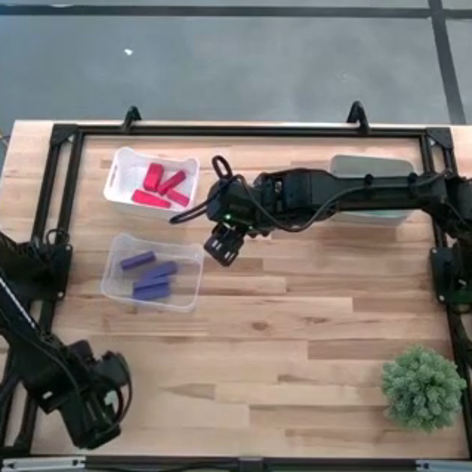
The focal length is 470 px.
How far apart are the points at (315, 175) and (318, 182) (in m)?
0.012
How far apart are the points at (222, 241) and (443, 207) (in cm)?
34.4
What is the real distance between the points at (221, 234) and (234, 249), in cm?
3.5
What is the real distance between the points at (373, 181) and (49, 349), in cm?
52.1
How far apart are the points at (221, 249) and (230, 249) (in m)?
0.016
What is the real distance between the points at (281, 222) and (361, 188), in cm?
12.2
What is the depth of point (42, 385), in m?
0.671
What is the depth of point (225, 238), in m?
0.791
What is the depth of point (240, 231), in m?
0.812
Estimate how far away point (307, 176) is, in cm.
67.1
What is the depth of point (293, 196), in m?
0.661
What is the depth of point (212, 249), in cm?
77.8
